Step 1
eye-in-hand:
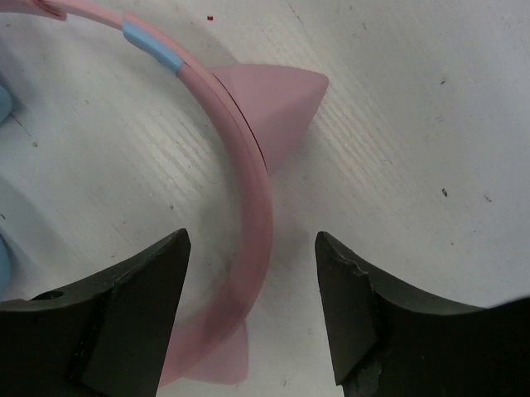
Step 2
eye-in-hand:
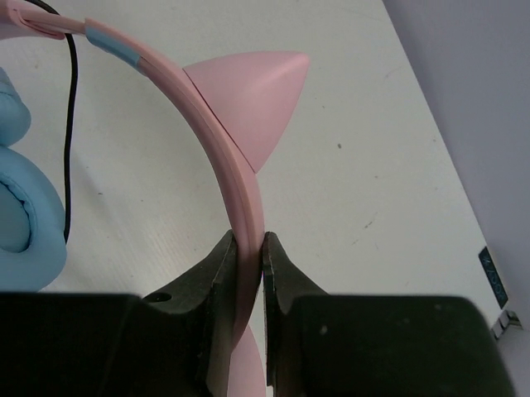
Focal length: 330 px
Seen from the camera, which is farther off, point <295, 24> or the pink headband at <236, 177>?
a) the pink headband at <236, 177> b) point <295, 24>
b
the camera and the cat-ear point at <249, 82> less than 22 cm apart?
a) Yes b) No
a
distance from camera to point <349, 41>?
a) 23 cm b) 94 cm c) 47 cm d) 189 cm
c
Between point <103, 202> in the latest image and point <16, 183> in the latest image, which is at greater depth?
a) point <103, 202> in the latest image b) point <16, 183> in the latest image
a
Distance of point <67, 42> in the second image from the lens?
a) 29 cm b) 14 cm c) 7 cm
a
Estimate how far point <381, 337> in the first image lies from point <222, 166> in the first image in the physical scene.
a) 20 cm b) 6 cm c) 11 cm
c
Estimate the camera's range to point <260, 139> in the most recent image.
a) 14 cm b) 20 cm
a
